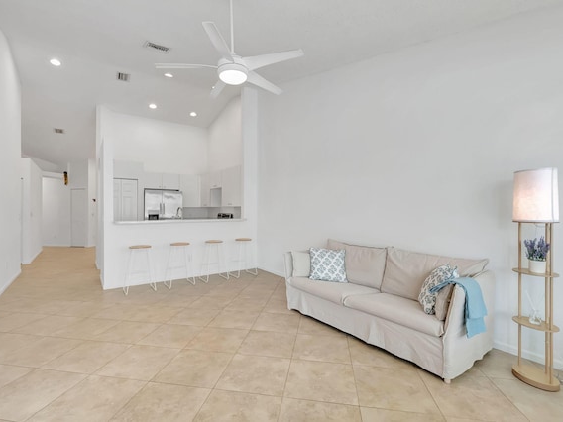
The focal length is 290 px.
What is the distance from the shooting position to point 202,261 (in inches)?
207

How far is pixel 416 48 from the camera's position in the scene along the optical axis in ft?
11.3

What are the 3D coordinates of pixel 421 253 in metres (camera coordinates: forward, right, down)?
(3.23, 1.55, 0.47)

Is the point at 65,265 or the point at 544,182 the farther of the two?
the point at 65,265

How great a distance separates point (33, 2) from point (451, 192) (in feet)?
17.1

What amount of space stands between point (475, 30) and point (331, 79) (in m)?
1.86

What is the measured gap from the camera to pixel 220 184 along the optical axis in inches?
255

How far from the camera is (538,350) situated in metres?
2.60

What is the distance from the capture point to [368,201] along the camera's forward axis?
390cm

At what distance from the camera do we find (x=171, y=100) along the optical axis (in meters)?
6.21

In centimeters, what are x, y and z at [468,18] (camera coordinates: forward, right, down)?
(293, 187, -193)

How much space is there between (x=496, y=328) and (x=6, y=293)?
246 inches

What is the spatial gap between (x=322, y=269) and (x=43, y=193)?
1026cm

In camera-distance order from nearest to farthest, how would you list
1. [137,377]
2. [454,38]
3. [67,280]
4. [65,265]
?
[137,377] < [454,38] < [67,280] < [65,265]

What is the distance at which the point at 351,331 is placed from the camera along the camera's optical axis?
2914 mm

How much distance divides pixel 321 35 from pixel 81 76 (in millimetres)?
4371

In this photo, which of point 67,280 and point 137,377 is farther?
point 67,280

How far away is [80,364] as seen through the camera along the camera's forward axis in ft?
7.62

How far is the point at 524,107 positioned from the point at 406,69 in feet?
4.38

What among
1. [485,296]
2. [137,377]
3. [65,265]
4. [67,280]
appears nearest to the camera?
[137,377]

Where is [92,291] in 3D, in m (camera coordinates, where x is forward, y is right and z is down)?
(4.29, -2.87, 1.23)

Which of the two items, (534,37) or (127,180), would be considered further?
(127,180)

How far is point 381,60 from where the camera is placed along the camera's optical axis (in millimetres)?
3779
